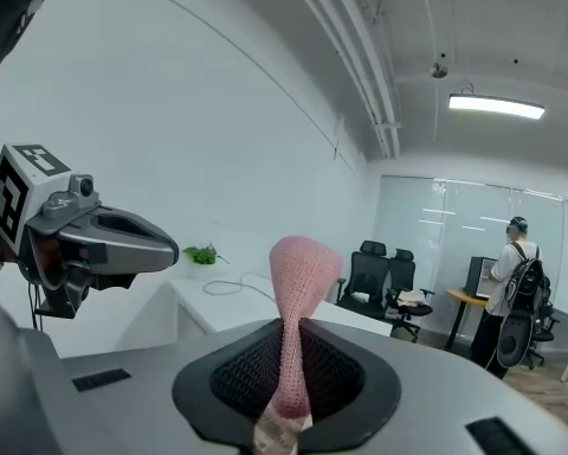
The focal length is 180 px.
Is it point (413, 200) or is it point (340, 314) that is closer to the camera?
point (340, 314)

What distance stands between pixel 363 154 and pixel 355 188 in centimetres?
73.0

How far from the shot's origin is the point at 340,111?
1968mm

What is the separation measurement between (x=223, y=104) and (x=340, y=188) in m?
1.658

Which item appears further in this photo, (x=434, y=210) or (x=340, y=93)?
(x=434, y=210)

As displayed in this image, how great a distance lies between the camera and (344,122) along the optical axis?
6.878ft

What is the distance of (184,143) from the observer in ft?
2.578

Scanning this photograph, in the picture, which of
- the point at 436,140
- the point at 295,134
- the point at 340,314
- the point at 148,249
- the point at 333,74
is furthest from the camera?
the point at 436,140

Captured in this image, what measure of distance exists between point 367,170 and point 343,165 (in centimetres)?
106.0

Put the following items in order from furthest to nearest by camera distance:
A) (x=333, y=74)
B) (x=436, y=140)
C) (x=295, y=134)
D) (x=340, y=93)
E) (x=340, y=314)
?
(x=436, y=140) > (x=340, y=93) > (x=333, y=74) > (x=295, y=134) > (x=340, y=314)

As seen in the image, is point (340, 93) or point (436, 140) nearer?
point (340, 93)

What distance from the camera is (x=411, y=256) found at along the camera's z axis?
225.4cm

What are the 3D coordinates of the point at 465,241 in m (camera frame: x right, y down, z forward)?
(2.667, 0.187, 1.890)

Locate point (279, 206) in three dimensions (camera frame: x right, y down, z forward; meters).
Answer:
(-0.033, -0.160, 1.373)

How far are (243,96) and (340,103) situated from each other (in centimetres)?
155.6

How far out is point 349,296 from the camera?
2.066m

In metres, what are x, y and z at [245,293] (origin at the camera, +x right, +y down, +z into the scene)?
(-0.191, 0.321, 0.842)

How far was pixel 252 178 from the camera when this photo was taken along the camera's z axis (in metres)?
1.139

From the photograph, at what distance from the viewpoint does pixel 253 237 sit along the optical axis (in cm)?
121.1

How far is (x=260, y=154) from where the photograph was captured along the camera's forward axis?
1160 millimetres

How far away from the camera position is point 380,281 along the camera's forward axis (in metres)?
2.003

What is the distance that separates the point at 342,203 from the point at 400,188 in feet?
4.066

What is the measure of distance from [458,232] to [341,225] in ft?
6.080
